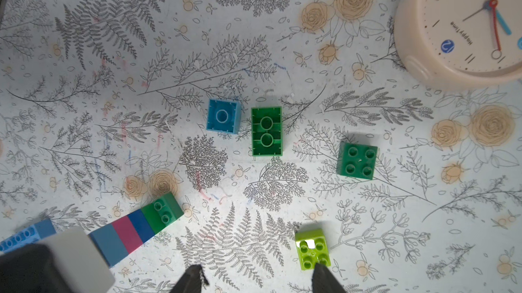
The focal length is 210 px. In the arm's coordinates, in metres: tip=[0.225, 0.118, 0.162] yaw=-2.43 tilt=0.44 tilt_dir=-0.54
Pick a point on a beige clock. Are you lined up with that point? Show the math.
Beige clock: at (478, 28)
Going straight down, the gripper lands at: (277, 196)
Error right in the image ≈ 0.172 m
Error up in the image ≈ 0.150 m
Image right, in the arm's axes = (cos(yaw), sin(yaw)) = (cos(-2.43), sin(-2.43)) = (-0.757, -0.653)
Image up, in the arm's axes = (-sin(yaw), cos(yaw)) = (0.653, -0.757)
Move = error right * image right + error up * image up = 0.172 * (-0.757, -0.653) + 0.150 * (0.653, -0.757) = (-0.032, -0.226) m
Goal = tip + move = (0.225, 0.118) + (-0.032, -0.226) = (0.193, -0.108) m
Distance to move = sqrt((-0.032)^2 + (-0.226)^2) = 0.228 m
Lined up (within 0.02 m)? 0.228 >= 0.02, so no
